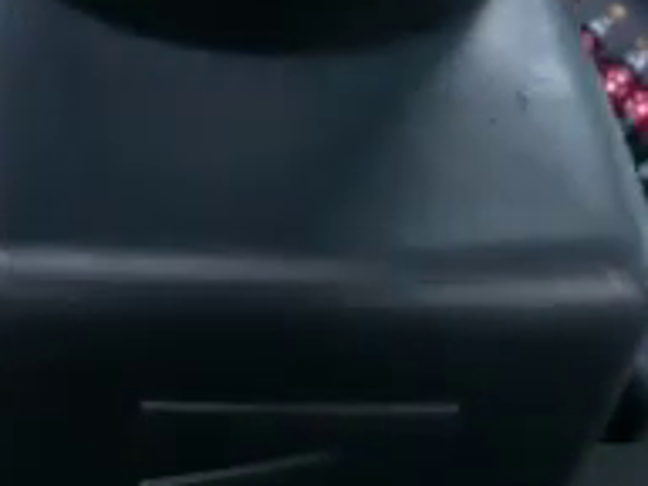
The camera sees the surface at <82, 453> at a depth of 6.2 centimetres.
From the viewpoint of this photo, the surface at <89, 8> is 6.4 centimetres away.
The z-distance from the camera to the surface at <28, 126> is 5.9 centimetres.
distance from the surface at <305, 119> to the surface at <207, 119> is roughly 0.5 centimetres
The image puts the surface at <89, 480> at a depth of 6.3 centimetres.
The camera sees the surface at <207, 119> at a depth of 6.1 centimetres.
